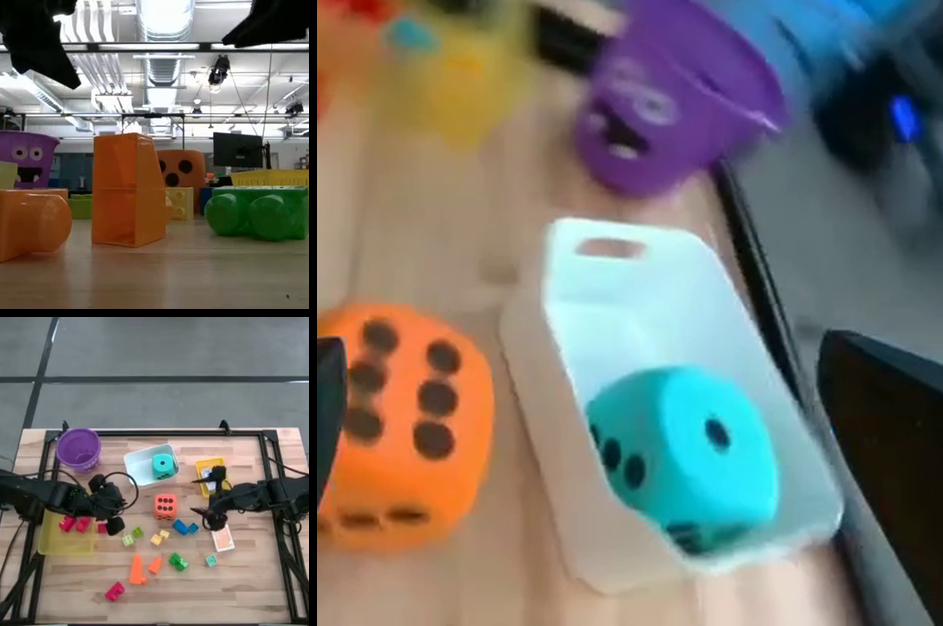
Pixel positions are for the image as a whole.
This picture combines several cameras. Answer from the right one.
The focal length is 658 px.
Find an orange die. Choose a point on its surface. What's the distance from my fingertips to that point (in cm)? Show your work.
Where the fingertips would meet: pixel (601, 372), depth ~ 10.9 cm
Orange die: pixel (402, 427), depth ~ 24.5 cm
Ahead = object depth - fingertip depth = 24.5 - 10.9 = 13.6 cm
Right of the fingertips ~ -6.1 cm
Down from the fingertips ~ 4.4 cm
Straight-line distance = sqrt(ahead**2 + right**2 + down**2) = sqrt(13.6**2 + (-6.1)**2 + 4.4**2) = 15.5 cm
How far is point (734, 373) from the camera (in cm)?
41.9
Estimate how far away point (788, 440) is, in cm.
38.3
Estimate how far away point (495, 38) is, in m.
0.549
